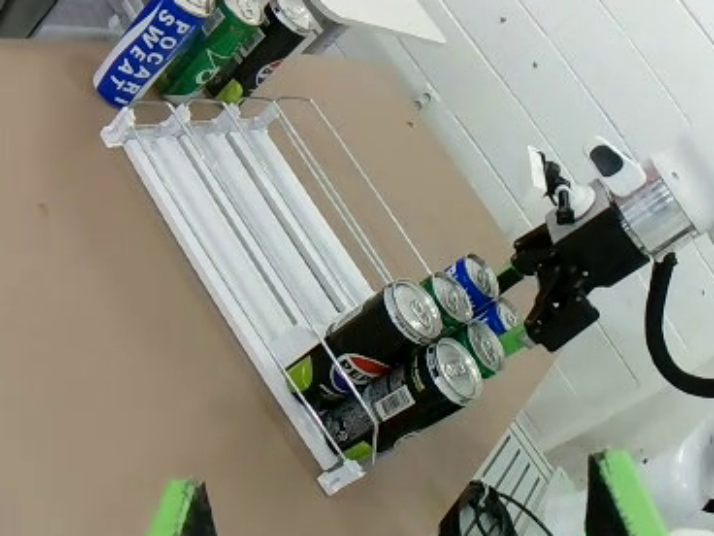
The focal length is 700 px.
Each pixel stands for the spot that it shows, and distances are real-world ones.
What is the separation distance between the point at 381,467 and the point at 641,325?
5.292ft

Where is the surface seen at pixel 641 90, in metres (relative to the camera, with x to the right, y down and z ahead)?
(0.824, -0.522, 1.895)

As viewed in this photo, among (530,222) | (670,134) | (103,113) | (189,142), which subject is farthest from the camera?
(530,222)

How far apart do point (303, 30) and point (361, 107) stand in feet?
1.086

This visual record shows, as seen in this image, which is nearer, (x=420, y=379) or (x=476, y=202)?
(x=420, y=379)

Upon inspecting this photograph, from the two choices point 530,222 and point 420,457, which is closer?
point 420,457

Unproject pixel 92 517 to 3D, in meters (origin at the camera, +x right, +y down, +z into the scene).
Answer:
(-0.172, 0.159, 0.412)

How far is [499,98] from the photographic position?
2.117 meters

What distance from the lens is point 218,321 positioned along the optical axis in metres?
0.591

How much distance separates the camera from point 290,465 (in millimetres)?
562

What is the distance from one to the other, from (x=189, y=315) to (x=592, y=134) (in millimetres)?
1708

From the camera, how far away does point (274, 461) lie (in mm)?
553

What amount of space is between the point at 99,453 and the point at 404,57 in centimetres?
200.8

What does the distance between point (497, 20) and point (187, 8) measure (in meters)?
1.690

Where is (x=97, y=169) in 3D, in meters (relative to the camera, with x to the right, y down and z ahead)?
(-0.226, -0.084, 0.581)

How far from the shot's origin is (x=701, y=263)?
74.17 inches

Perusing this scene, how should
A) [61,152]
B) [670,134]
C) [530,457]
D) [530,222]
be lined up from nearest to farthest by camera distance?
1. [61,152]
2. [530,457]
3. [670,134]
4. [530,222]

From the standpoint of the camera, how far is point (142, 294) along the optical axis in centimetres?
54.7

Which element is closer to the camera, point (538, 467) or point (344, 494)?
point (344, 494)

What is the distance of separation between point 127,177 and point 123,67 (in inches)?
4.29

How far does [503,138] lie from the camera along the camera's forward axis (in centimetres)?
213.9

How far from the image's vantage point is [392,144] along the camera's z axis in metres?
1.051

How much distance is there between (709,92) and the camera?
1.799 meters
